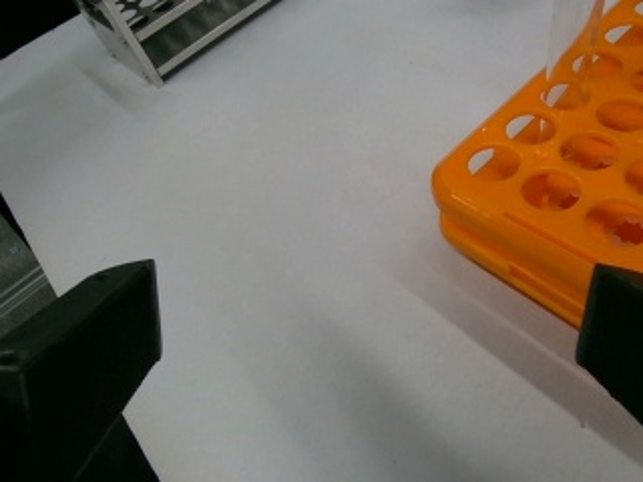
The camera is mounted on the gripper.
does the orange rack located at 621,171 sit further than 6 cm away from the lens yes
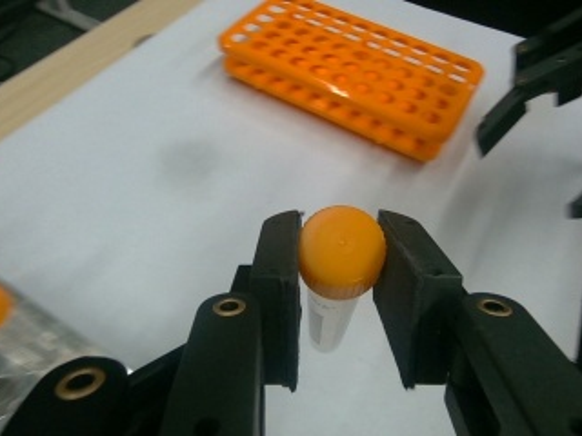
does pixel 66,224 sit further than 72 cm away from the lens no
